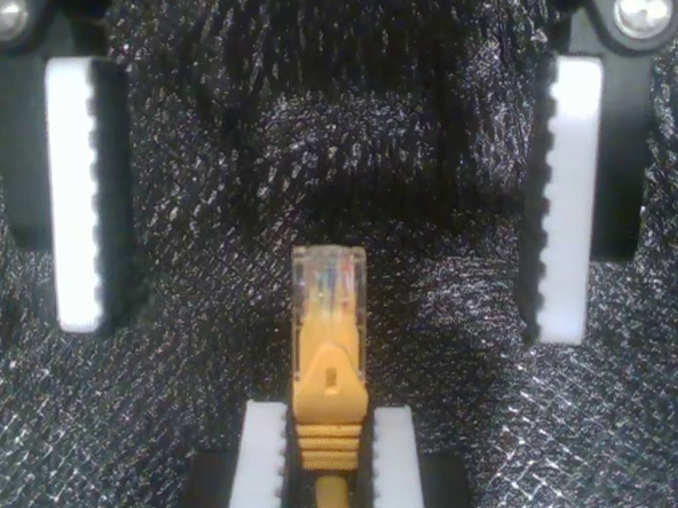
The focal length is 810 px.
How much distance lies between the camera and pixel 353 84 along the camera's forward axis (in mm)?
423

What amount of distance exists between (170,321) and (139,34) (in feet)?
0.513

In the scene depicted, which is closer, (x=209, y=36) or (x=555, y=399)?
(x=555, y=399)

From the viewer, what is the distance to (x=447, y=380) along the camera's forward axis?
39.7cm

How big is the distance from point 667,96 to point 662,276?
0.294 feet

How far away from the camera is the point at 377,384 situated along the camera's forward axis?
1.311 feet

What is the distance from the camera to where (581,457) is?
385mm

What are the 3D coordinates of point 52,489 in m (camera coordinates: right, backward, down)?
(-0.144, -0.413, 0.119)

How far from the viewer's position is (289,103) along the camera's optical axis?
0.425 m

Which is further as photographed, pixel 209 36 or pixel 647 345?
pixel 209 36

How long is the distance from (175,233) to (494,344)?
17.1 cm

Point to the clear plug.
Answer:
[326,274]

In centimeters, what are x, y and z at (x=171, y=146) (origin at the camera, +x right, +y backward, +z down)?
(-8.8, -43.0, -5.7)

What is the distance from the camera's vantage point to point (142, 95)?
1.430 ft

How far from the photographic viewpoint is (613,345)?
391 millimetres

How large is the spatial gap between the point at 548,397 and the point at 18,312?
0.273m

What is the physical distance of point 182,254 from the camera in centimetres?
42.1
